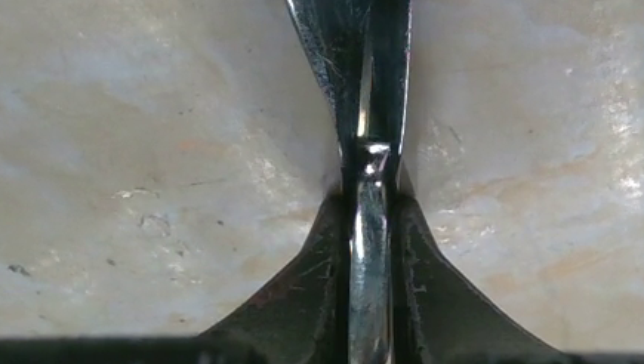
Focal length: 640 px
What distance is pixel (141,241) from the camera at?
around 6.6 in
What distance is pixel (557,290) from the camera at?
around 6.9 in
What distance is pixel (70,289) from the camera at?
around 7.3 in
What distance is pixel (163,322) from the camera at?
around 7.8 in
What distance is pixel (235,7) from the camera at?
around 4.3 in
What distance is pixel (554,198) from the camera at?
around 5.7 in
